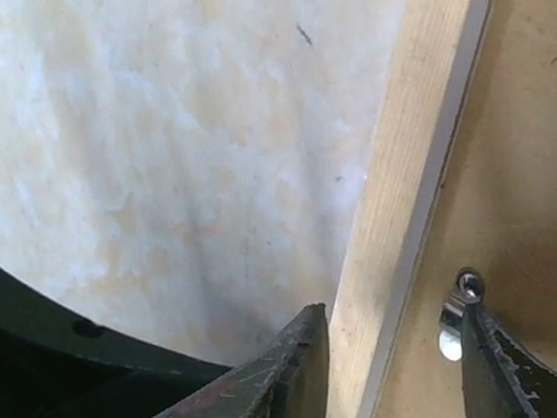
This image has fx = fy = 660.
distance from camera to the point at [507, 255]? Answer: The distance between the lens and the point at [507, 255] is 0.142 m.
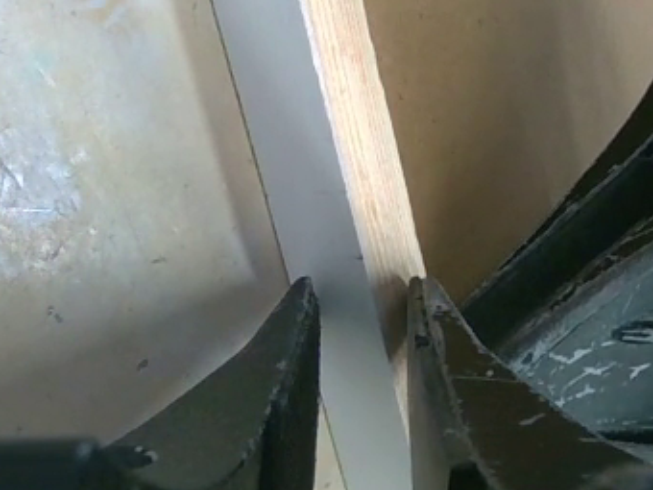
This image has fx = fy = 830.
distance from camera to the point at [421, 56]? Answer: The distance between the lens and the point at [421, 56] is 0.181 m.
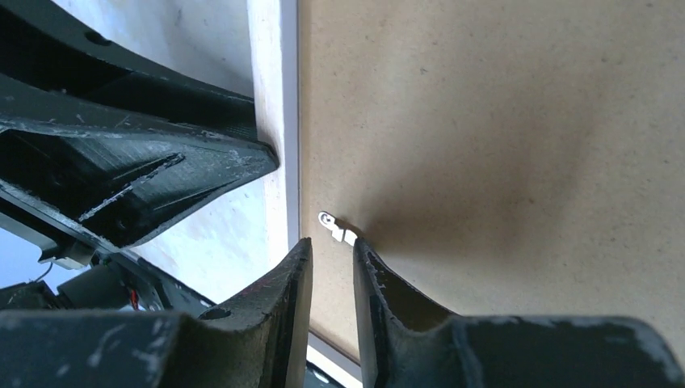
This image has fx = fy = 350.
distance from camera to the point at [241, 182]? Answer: The distance between the lens and the point at [241, 182] is 0.147 m.
